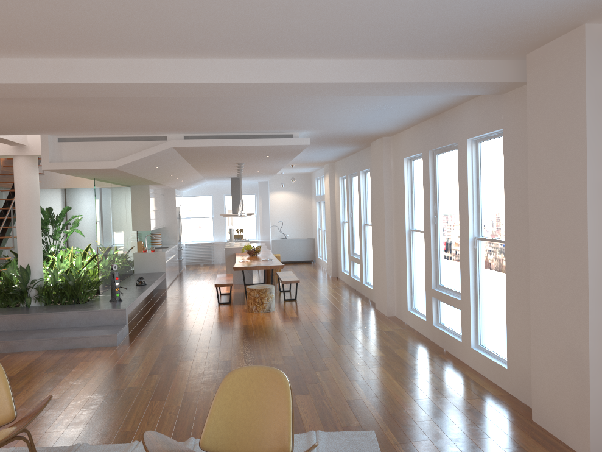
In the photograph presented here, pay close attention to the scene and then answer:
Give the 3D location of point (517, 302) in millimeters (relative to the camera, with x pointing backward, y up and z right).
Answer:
(-4584, -649, 1836)

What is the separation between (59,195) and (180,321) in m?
5.61

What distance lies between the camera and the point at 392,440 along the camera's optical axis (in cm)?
389

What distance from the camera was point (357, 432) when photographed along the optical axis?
4.05m

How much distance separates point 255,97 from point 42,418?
10.8 feet

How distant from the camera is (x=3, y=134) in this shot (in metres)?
6.70

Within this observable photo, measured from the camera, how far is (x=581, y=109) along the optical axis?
3.45 meters

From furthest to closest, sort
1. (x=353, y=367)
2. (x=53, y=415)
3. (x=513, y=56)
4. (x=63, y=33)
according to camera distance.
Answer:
1. (x=353, y=367)
2. (x=53, y=415)
3. (x=513, y=56)
4. (x=63, y=33)

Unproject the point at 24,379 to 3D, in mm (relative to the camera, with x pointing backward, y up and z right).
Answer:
(-5627, -1594, -2883)

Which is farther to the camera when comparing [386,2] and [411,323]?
[411,323]

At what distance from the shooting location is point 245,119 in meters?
6.11

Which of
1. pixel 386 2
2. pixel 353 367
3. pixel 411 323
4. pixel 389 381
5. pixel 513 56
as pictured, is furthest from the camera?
pixel 411 323

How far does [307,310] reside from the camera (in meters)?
8.81

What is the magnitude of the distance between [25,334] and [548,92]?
6652 millimetres

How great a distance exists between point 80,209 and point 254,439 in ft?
33.8

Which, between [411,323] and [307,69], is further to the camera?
[411,323]

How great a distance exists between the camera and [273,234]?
16.6 metres

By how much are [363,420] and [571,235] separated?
208 centimetres

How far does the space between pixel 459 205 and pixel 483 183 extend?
1.31ft

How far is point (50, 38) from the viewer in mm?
3365

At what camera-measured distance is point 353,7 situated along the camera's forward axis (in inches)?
117

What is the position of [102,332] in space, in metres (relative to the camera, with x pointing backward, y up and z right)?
(-6.99, -1.38, -2.57)

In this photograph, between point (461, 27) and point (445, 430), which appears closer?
point (461, 27)
